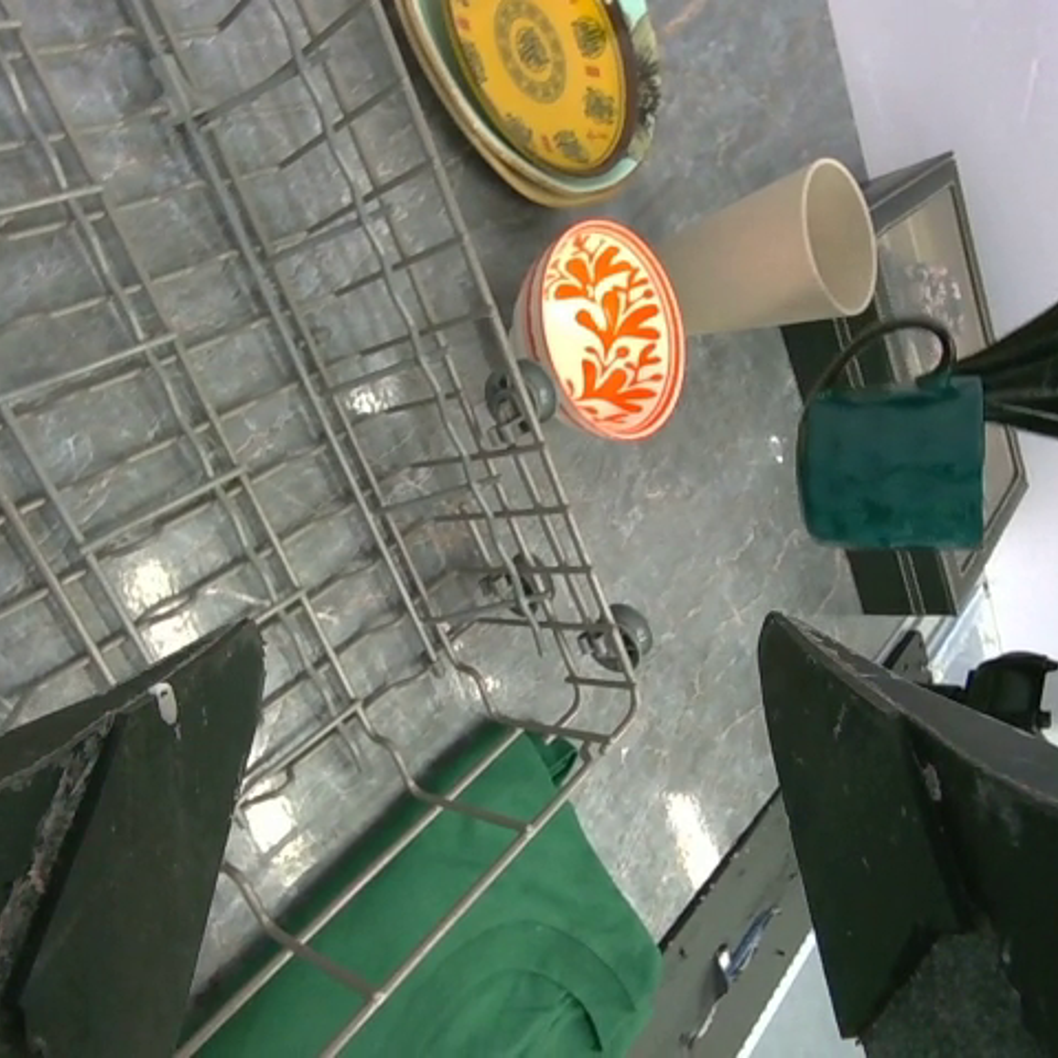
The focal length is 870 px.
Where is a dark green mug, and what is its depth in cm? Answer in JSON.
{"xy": [891, 457], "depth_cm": 41.6}
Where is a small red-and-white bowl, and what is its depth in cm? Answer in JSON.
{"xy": [598, 318], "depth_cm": 49.6}
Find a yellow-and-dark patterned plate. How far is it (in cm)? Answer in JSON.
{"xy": [547, 65], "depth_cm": 47.3}
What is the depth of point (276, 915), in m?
0.362
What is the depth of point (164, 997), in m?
0.109
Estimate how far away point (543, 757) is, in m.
0.449
